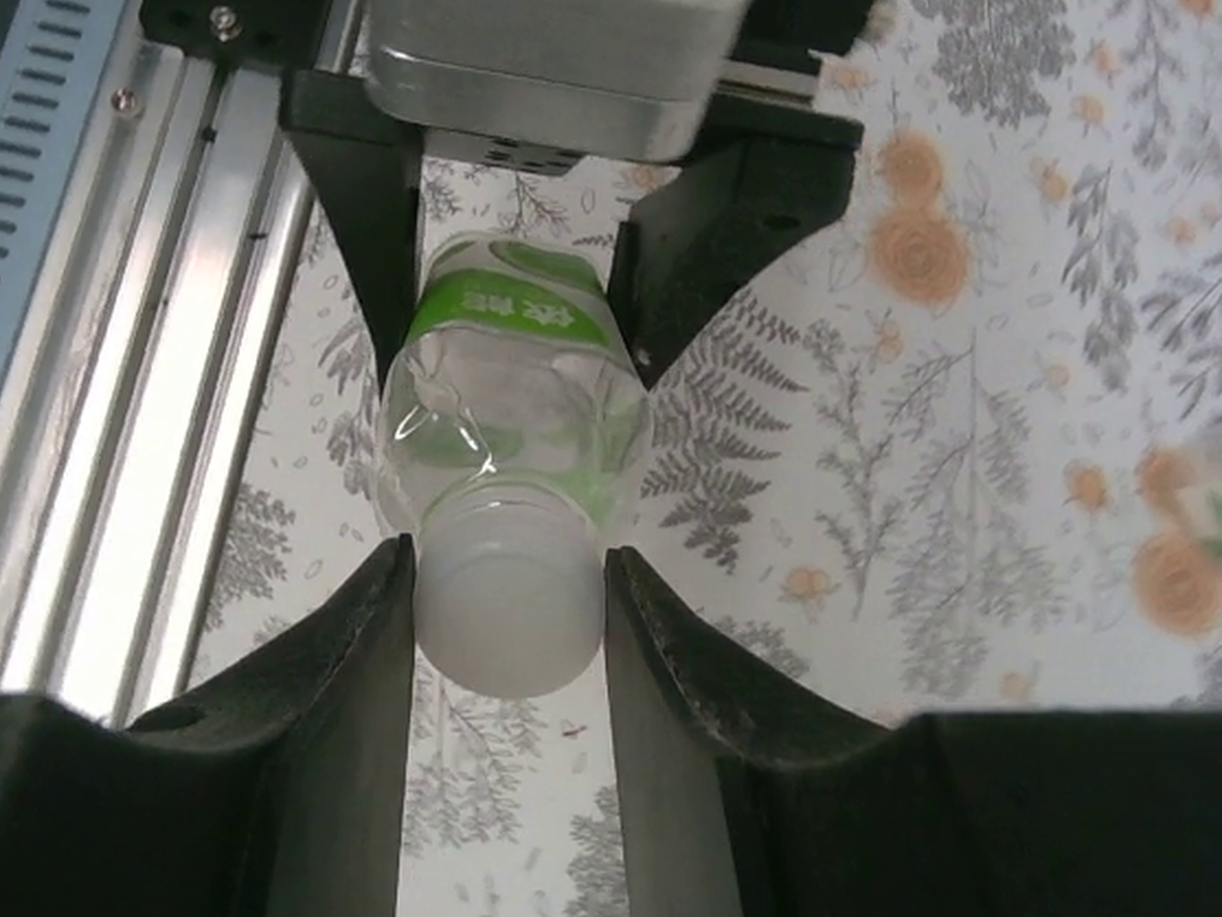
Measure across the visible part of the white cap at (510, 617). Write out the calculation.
True span: about 3.6 cm
Edge pixels: (510, 488), (510, 696)
Span in the image = 696 - 488 = 208 px
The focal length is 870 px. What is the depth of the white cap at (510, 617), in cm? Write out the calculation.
Depth = focal length * true span / span in the image = 870 * 3.6 / 208 = 15.1 cm
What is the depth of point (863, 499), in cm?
34.5
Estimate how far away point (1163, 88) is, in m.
0.405
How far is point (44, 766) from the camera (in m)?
0.038
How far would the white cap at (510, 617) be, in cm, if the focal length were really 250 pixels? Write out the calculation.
Depth = focal length * true span / span in the image = 250 * 3.6 / 208 = 4.3 cm
